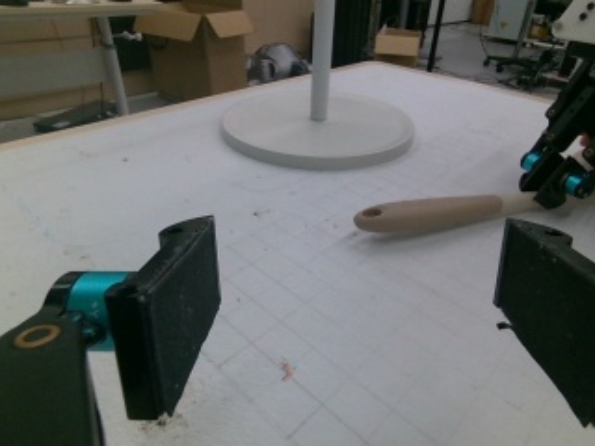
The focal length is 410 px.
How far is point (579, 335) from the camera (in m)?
0.073
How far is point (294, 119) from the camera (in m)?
0.436
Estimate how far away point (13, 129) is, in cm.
203.3
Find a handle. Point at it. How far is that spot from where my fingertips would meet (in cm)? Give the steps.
Where the fingertips would meet: pixel (352, 249), depth ≈ 11.4 cm
Handle: pixel (428, 214), depth ≈ 27.5 cm
Ahead = object depth - fingertip depth = 27.5 - 11.4 = 16.1 cm
Right of the fingertips ≈ 6.6 cm
Down from the fingertips ≈ -1.3 cm
Total distance = sqrt(ahead^2 + right^2 + down^2) = sqrt(16.1^2 + 6.6^2 + (-1.3)^2) = 17.4 cm
